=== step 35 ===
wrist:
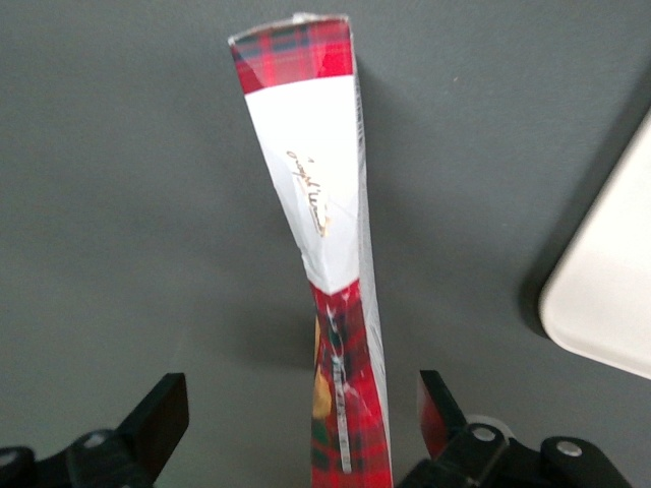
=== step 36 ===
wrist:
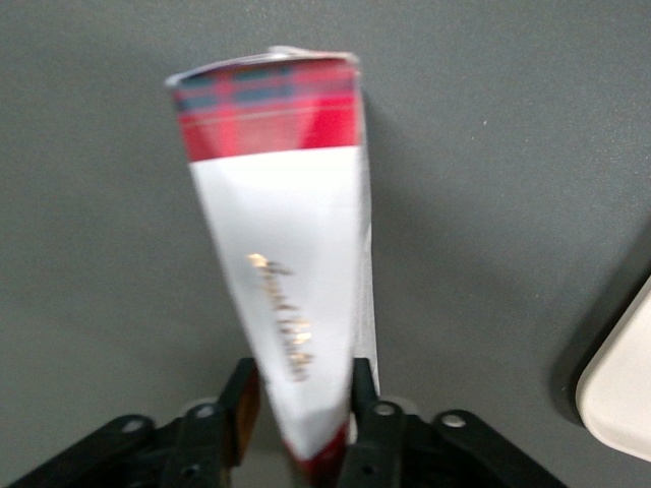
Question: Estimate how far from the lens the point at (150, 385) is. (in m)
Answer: 0.233

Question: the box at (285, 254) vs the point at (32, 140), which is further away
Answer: point at (32, 140)

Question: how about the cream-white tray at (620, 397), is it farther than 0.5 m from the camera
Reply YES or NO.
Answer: NO.

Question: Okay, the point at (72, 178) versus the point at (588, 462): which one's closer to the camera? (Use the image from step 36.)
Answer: point at (72, 178)

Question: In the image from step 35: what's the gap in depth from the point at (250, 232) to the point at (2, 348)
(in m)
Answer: 0.056

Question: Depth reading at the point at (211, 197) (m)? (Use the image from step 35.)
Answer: 0.254

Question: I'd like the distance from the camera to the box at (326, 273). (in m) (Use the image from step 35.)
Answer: 0.141

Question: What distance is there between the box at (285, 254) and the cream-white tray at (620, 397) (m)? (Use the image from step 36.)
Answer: 0.224

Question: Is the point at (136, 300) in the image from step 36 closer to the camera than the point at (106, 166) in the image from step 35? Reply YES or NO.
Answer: YES.

